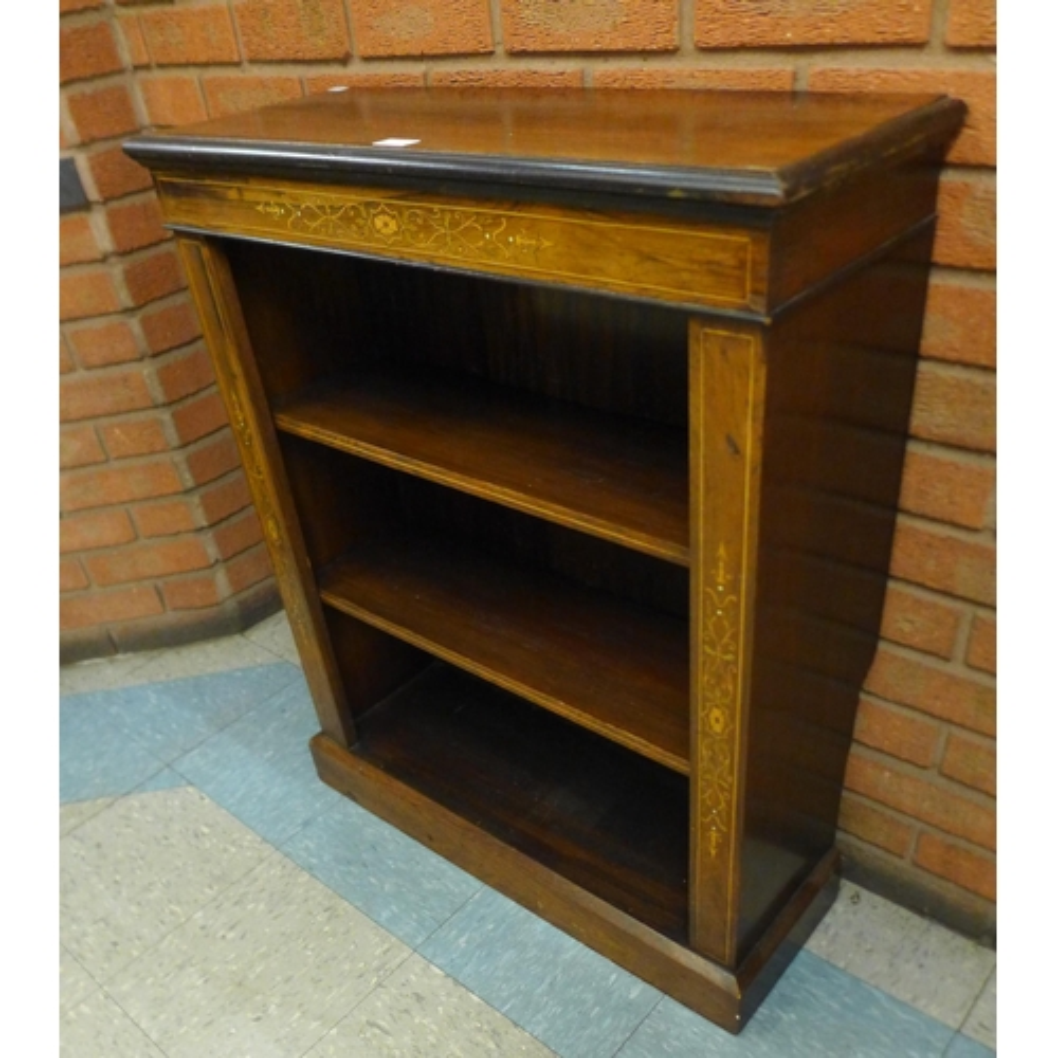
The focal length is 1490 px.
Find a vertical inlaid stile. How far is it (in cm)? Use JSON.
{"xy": [720, 614], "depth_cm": 151.2}
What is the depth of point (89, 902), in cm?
212.7
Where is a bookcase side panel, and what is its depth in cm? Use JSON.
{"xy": [819, 555], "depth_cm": 158.9}
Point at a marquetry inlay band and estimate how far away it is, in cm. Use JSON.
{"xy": [481, 238], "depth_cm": 146.3}
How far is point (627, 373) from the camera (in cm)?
178.5
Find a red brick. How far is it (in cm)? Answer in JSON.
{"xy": [697, 79], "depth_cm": 161.6}
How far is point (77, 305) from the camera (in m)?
2.300
